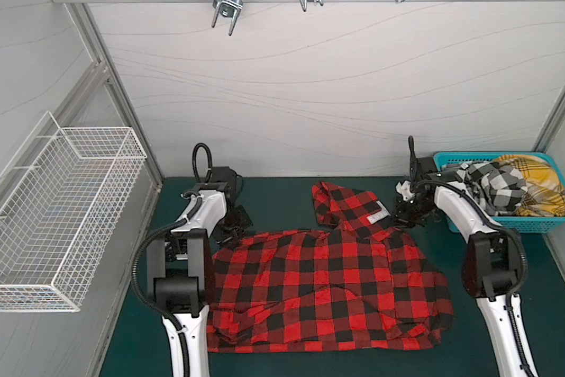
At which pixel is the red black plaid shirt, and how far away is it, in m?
(352, 279), 1.003 m
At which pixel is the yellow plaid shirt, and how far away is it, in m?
(546, 196), 1.051 m
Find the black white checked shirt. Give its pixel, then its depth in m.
(504, 184), 1.070 m
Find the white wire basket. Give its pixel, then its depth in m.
(36, 237), 0.698 m
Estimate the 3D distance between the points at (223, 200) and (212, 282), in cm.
18.6
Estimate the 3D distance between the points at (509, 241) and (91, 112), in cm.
96.6
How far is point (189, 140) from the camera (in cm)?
116.1
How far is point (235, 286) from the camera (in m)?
0.996
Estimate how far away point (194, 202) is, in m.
0.751
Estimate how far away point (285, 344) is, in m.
0.878
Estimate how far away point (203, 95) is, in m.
1.048
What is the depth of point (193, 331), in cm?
62.4
